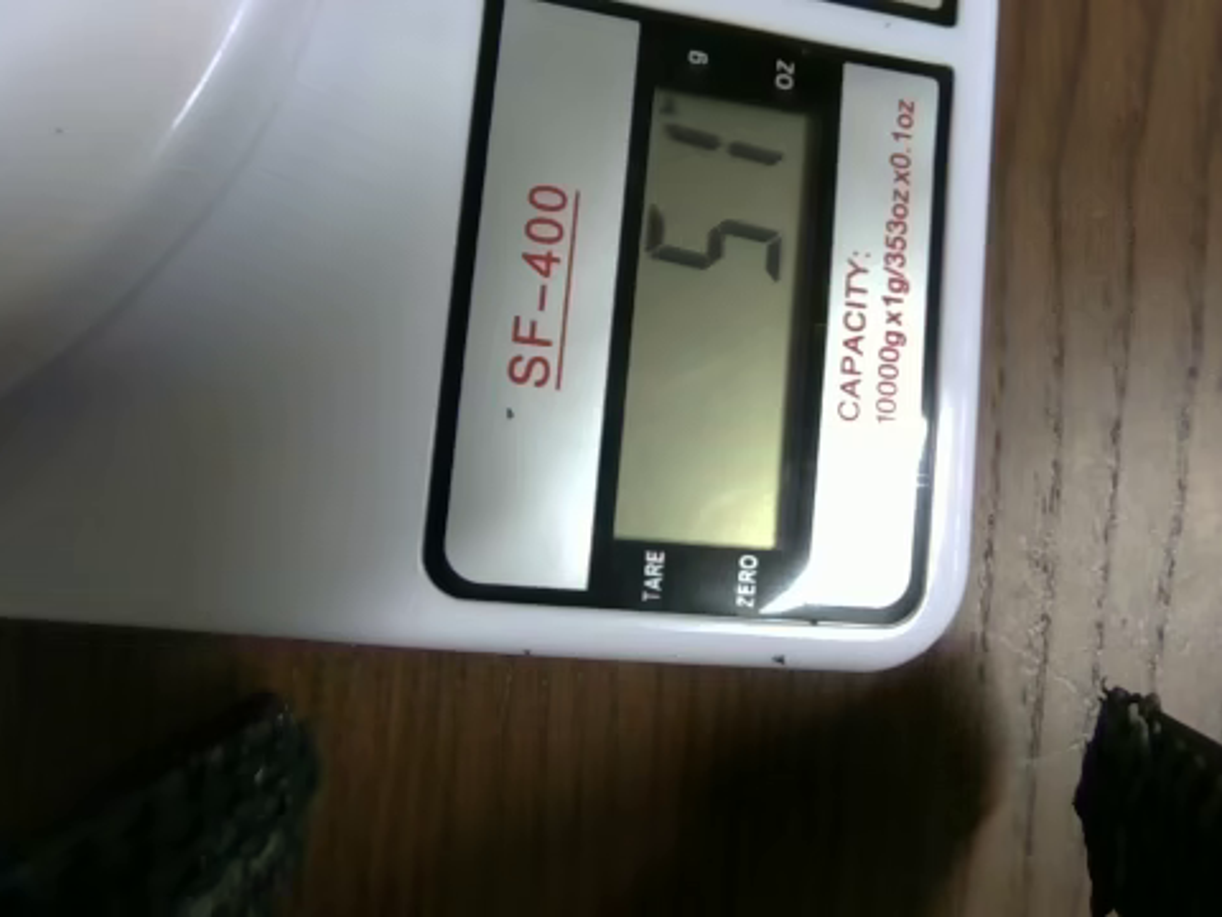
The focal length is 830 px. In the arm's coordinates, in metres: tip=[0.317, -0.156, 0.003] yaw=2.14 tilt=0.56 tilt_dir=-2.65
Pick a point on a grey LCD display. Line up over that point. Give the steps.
Grey LCD display: at (726, 187)
Going straight down, the gripper lands at: (694, 726)
Offset right in the picture ≈ 0.002 m
Offset up in the picture ≈ 0.065 m
Picture right, in the arm's axes = (cos(yaw), sin(yaw)) = (cos(2.14), sin(2.14)) = (-0.539, 0.842)
Picture up, in the arm's axes = (-sin(yaw), cos(yaw)) = (-0.842, -0.539)
Move = offset right * picture right + offset up * picture up = 0.002 * (-0.539, 0.842) + 0.065 * (-0.842, -0.539) = (-0.056, -0.033) m
Goal = tip + move = (0.317, -0.156) + (-0.056, -0.033) = (0.261, -0.189) m
Distance to move = sqrt((-0.056)^2 + (-0.033)^2) = 0.065 m
Lined up before moving (within 0.02 m)? 0.065 >= 0.02, so no
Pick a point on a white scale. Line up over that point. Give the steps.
White scale: at (436, 306)
Going straight down, the gripper lands at: (694, 726)
Offset right in the picture ≈ -0.029 m
Offset up in the picture ≈ 0.049 m
Picture right, in the arm's axes = (cos(yaw), sin(yaw)) = (cos(2.14), sin(2.14)) = (-0.539, 0.842)
Picture up, in the arm's axes = (-sin(yaw), cos(yaw)) = (-0.842, -0.539)
Move = offset right * picture right + offset up * picture up = -0.029 * (-0.539, 0.842) + 0.049 * (-0.842, -0.539) = (-0.026, -0.051) m
Goal = tip + move = (0.317, -0.156) + (-0.026, -0.051) = (0.291, -0.207) m
Distance to move = sqrt((-0.026)^2 + (-0.051)^2) = 0.057 m
Lined up before moving (within 0.02 m)? 0.057 >= 0.02, so no
